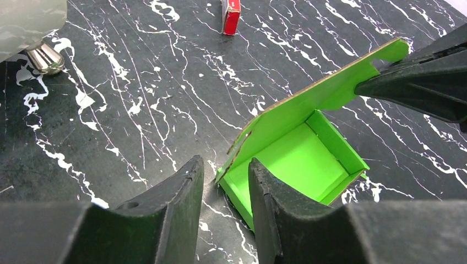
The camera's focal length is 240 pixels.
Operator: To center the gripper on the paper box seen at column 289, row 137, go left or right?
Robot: Confirmed: right.
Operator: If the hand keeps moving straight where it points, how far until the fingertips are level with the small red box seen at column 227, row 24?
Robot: 211 mm ahead.
